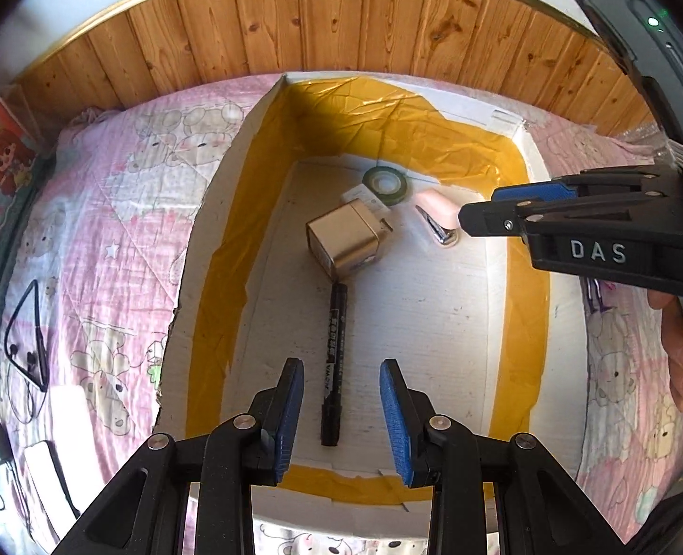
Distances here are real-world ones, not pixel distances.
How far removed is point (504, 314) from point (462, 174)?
150mm

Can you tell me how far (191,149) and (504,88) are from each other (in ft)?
1.719

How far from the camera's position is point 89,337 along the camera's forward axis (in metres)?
0.224

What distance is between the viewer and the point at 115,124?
339mm

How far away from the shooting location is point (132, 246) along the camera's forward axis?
0.873 ft

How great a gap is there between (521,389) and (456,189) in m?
0.215

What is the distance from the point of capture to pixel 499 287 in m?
0.250

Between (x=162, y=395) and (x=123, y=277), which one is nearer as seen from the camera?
(x=162, y=395)

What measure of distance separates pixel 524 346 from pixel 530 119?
43.1 centimetres

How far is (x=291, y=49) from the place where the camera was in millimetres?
344

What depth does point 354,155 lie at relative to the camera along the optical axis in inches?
11.17

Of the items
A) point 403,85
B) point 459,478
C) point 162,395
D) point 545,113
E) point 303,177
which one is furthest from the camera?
point 545,113

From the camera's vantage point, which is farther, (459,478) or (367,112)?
(367,112)

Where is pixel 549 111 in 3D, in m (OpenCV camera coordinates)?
(0.416, -0.343, 0.408)

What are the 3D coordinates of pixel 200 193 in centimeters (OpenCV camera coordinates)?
(-15.6, -9.6, 29.1)

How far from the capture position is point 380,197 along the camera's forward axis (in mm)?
281

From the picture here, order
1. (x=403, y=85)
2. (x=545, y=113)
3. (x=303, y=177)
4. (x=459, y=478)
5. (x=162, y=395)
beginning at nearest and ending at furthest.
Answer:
(x=459, y=478) → (x=162, y=395) → (x=403, y=85) → (x=303, y=177) → (x=545, y=113)

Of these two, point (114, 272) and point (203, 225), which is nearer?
point (203, 225)

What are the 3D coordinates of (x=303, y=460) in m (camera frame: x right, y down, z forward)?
(-0.030, 0.142, 0.195)

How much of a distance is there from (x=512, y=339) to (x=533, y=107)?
479 millimetres

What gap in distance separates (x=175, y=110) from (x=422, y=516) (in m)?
0.533

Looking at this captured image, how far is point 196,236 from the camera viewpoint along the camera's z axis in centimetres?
14.4

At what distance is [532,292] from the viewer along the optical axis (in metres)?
0.185
